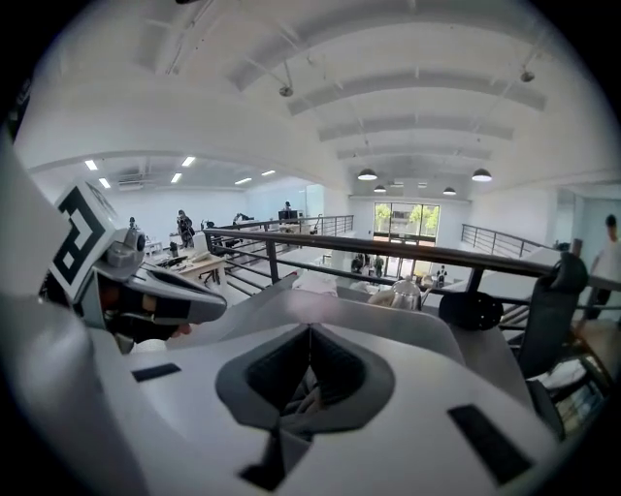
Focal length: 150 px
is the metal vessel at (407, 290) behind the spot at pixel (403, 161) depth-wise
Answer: nope
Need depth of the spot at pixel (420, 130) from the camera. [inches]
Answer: 108.3 inches, roughly.
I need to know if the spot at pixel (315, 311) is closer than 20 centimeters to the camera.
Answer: nope
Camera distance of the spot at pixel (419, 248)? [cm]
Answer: Depth: 66.1 centimeters.
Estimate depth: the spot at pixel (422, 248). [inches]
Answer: It's roughly 25.8 inches from the lens.
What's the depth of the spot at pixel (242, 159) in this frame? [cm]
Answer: 226.3 centimeters from the camera.
